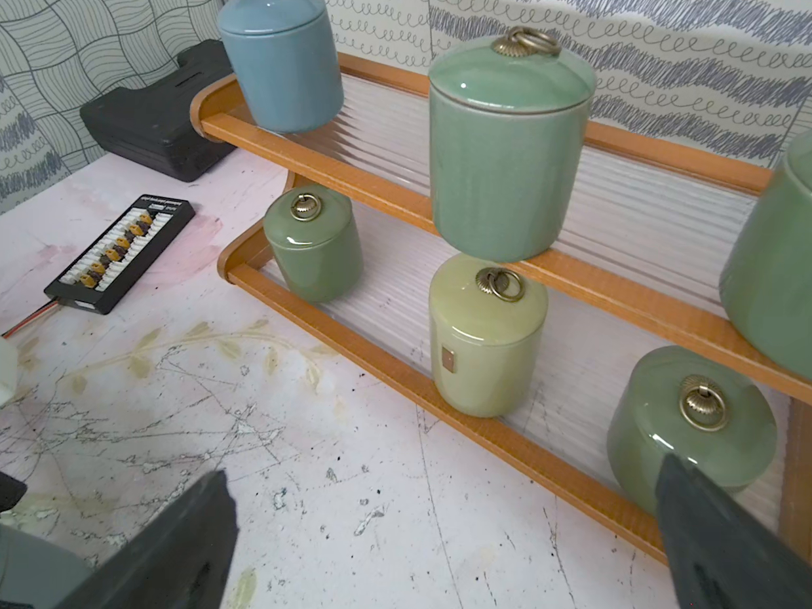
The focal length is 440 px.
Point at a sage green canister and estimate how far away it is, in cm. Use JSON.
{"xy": [310, 227], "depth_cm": 35.4}
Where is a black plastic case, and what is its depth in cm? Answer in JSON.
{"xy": [135, 121], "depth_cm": 54.9}
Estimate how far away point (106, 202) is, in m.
0.551
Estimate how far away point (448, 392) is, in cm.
31.7
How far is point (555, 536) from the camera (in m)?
0.291
